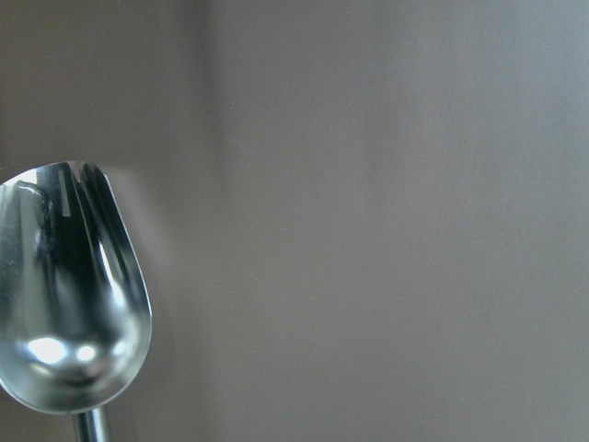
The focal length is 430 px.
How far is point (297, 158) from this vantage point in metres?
0.28

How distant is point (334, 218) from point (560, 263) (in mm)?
163

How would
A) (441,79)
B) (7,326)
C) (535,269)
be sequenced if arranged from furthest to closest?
(535,269) → (441,79) → (7,326)

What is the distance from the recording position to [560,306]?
11.83 inches

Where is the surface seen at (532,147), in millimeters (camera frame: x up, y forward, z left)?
(48, 284, -158)

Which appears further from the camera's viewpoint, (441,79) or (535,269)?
(535,269)

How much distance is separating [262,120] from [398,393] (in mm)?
211

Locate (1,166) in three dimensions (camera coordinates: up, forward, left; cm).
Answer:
(3.4, 26.6, 18.4)

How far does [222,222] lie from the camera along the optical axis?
278 millimetres

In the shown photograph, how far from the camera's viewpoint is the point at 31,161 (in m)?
0.27

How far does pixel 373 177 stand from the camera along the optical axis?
0.919 feet

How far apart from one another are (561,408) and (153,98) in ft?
1.18

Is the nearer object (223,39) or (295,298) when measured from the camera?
(223,39)

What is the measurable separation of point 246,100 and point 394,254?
140 mm

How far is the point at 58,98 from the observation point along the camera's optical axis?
0.26m

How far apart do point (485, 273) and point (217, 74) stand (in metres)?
0.22

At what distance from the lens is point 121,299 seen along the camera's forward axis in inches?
10.08

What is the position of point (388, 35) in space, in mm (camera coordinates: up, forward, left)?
(116, 269, -59)

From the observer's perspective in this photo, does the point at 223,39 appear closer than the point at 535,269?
Yes

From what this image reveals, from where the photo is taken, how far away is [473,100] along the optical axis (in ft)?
0.91

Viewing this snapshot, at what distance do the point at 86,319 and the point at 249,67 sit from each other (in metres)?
0.18

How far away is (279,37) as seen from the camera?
0.869 ft

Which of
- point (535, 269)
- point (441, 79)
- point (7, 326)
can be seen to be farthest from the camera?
point (535, 269)
